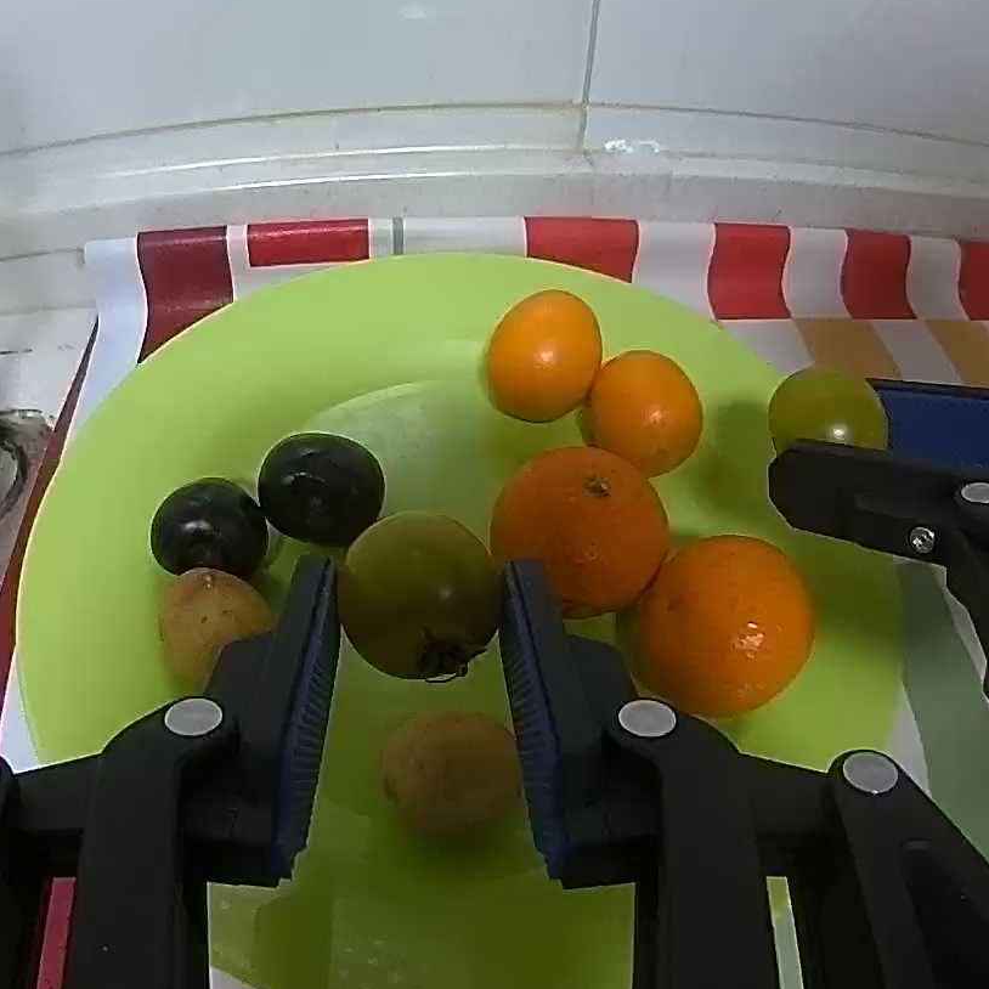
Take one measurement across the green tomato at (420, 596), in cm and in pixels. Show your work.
Actual span ≈ 2.8 cm
Edge pixels: (420, 512), (420, 679)
Span in pixels = 679 − 512 = 167 px
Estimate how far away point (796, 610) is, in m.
0.136
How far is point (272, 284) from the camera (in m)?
0.252
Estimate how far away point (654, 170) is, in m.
0.249
